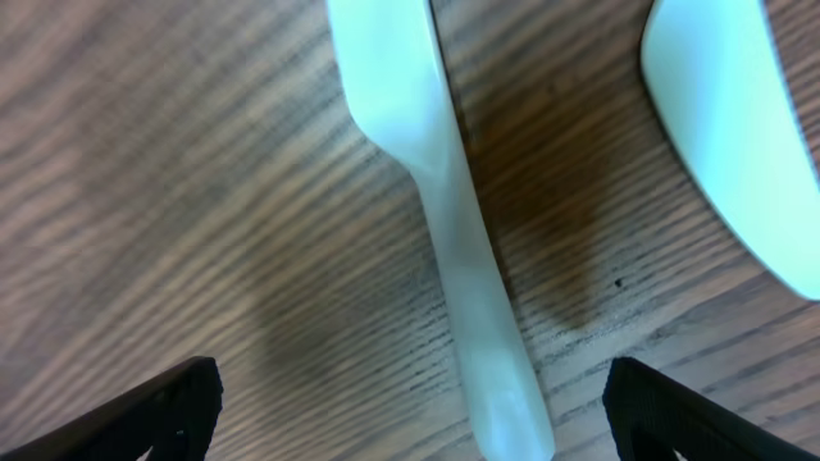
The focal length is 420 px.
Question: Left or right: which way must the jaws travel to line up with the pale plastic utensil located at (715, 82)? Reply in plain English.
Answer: Aligning the TCP with the pale plastic utensil located at (715, 82) requires a shift to the right.

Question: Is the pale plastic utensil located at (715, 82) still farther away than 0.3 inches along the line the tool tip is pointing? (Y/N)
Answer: Y

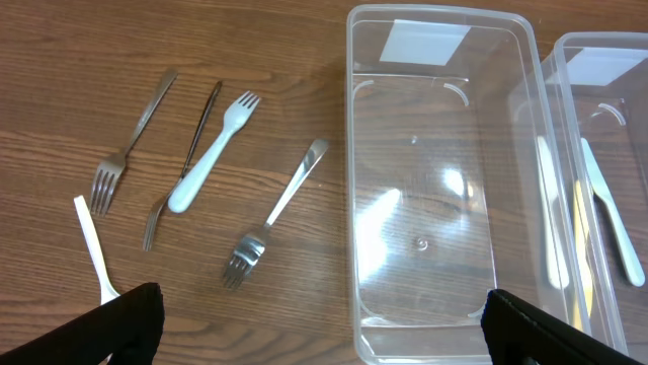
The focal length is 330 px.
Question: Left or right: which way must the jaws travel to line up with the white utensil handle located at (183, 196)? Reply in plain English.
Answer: Aligning the TCP with the white utensil handle located at (183, 196) requires a shift to the left.

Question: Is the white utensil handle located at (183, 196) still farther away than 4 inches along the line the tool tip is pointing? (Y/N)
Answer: Y

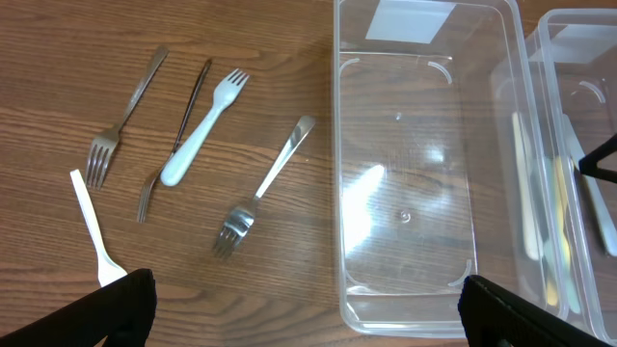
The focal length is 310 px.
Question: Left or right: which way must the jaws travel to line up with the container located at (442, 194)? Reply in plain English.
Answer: Aligning the TCP with the container located at (442, 194) requires a shift to the right.

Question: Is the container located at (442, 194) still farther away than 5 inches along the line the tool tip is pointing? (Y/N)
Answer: Y

